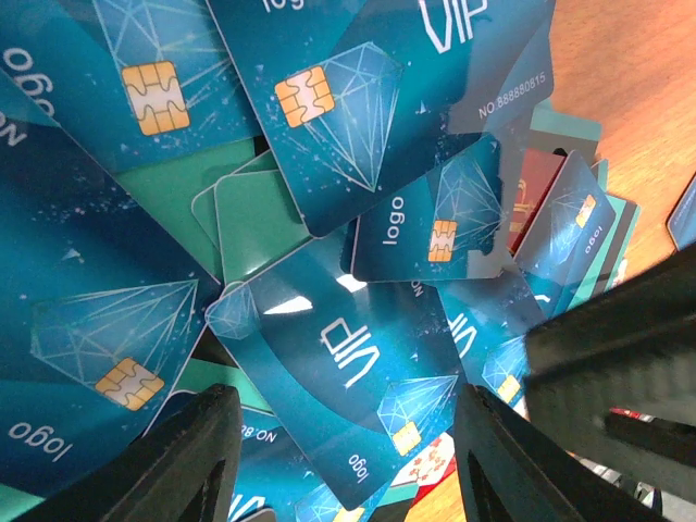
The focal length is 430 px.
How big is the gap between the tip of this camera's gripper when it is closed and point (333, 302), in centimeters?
2.4

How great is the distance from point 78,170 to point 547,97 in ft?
0.382

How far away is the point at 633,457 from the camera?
0.086 metres

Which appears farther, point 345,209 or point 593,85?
point 593,85

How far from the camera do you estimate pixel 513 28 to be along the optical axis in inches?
4.12

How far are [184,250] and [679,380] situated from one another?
0.094 m

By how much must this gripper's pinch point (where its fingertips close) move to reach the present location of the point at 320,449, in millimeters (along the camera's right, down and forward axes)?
(-7, 18, 19)

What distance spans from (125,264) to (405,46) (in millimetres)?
71

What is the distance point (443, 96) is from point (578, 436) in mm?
81

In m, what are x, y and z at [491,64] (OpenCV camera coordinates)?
(0.036, -0.047, 0.103)

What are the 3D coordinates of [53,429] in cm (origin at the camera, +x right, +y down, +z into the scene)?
(-5.5, 3.3, 8.0)

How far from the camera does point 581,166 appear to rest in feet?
0.462

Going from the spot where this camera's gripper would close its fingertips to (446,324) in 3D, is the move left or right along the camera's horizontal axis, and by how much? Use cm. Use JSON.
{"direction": "right", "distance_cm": 2.9}

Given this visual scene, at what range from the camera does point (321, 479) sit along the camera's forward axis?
12.1cm

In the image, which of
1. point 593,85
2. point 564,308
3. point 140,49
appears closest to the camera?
point 140,49

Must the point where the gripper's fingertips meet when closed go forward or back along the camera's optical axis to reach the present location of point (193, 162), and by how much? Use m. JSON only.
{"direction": "back", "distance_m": 0.017}

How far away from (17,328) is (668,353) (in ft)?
0.376

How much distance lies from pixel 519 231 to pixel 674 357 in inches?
2.49

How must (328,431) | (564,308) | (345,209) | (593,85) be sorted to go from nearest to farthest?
(345,209)
(328,431)
(593,85)
(564,308)

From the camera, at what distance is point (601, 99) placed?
142mm

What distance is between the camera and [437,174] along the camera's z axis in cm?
10.4

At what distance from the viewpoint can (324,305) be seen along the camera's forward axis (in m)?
0.100

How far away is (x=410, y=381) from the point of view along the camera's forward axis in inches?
4.90

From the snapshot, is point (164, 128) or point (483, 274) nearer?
point (164, 128)

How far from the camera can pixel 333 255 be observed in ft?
0.316

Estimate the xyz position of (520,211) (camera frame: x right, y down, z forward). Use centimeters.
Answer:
(5.4, -1.4, 13.0)

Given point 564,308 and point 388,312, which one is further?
point 564,308
